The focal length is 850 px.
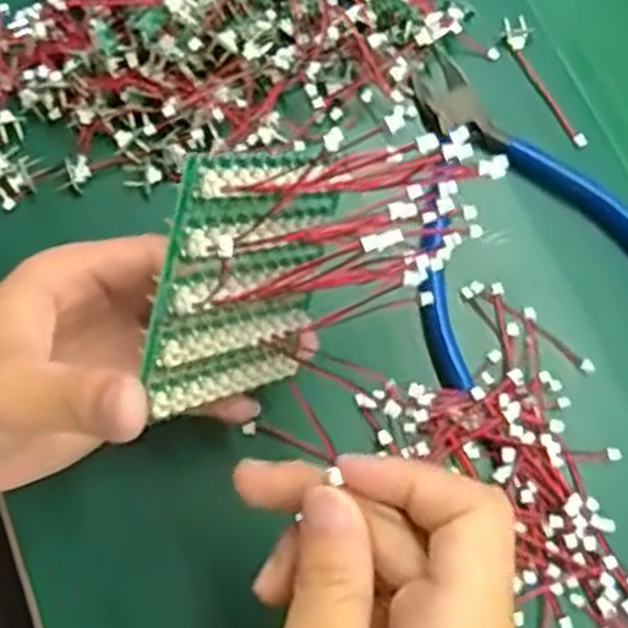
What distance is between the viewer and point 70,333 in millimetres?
309

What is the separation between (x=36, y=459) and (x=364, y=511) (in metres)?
0.13

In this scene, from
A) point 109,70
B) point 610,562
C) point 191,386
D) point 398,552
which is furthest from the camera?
point 109,70

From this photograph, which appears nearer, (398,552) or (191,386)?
(398,552)

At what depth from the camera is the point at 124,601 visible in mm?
337

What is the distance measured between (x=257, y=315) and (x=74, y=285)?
0.212 feet

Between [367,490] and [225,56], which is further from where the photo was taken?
[225,56]

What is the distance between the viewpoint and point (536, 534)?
0.33 metres

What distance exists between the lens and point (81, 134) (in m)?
0.37

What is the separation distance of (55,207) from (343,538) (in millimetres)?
209

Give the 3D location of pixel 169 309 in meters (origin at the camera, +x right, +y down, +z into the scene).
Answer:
(-0.043, -0.001, 0.249)

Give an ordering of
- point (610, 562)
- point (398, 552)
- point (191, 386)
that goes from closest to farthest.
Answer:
point (398, 552) → point (191, 386) → point (610, 562)

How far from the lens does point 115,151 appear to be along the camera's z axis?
370 mm

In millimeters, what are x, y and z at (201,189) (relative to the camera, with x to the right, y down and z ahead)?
(-32, -35, 237)

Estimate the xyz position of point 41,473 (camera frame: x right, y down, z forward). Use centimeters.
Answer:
(-10.4, 6.1, 31.8)

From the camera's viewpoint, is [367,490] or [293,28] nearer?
[367,490]

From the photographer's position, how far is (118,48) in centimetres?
36.3

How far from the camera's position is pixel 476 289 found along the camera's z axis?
362 mm

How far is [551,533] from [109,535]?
17.1 cm

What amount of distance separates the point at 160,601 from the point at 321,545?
12.9 cm

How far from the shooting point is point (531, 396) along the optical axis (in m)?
0.35

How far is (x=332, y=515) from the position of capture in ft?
0.78

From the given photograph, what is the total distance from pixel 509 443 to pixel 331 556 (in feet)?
0.41
